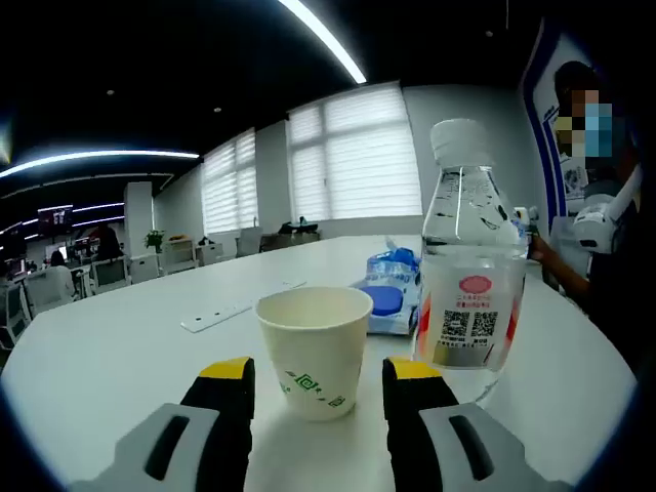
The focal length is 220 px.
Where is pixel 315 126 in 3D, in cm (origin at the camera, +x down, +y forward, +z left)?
(-177.3, 250.3, 10.6)

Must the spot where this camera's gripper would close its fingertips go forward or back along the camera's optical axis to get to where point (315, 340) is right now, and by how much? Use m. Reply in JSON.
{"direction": "back", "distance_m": 0.035}

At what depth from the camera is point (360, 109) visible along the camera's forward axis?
2.201 meters

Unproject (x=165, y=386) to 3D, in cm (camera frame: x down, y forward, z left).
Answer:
(12.6, 14.4, 15.6)

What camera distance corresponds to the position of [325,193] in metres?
2.611

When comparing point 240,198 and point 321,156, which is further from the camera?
point 240,198

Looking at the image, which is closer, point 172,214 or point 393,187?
point 393,187

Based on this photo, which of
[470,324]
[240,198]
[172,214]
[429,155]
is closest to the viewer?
[470,324]

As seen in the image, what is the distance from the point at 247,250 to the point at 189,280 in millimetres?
2169

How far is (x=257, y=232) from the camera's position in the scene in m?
2.826

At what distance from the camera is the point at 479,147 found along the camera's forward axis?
6.8 centimetres

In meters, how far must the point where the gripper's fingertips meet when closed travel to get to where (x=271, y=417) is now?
0.079

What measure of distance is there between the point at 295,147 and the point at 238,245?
1.556 metres

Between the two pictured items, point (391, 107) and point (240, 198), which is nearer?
point (391, 107)

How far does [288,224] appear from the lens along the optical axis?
2.612 m

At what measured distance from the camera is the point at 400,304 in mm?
293

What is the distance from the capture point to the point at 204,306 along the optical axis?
0.370 m

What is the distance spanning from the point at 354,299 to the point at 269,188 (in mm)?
3118

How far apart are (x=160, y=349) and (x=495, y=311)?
0.335 m

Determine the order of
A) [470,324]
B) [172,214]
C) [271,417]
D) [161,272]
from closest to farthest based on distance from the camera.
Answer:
[470,324]
[271,417]
[161,272]
[172,214]

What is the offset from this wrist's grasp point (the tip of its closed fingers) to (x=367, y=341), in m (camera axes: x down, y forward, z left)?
(0.044, 0.111, -0.054)

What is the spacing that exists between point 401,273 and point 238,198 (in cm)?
344.6

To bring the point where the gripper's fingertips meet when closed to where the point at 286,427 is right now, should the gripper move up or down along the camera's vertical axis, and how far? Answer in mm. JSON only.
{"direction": "down", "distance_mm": 71}

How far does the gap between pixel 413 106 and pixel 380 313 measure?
2.667 meters

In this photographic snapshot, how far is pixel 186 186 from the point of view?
4.026 m

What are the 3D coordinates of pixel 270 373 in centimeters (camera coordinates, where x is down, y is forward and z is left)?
(11.0, 18.6, 5.2)

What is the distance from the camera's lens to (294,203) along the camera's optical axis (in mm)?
2828
